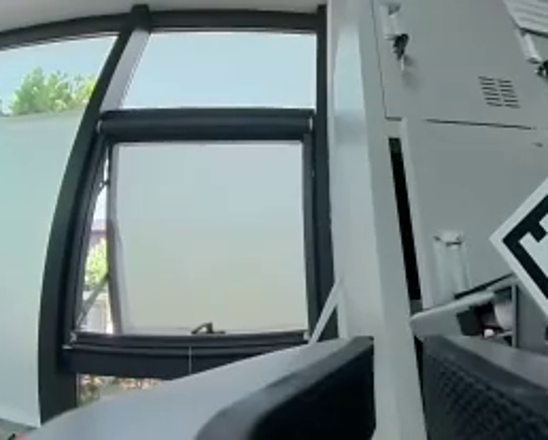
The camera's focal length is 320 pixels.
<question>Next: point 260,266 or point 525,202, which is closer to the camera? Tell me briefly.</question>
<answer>For point 260,266 versus point 525,202, closer to the camera is point 525,202.</answer>
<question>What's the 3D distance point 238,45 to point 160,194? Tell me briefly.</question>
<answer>As the crow flies, point 238,45 to point 160,194 is 0.78 meters.</answer>
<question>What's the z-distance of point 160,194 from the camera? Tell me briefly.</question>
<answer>The range from the camera to point 160,194 is 1.32 meters.</answer>
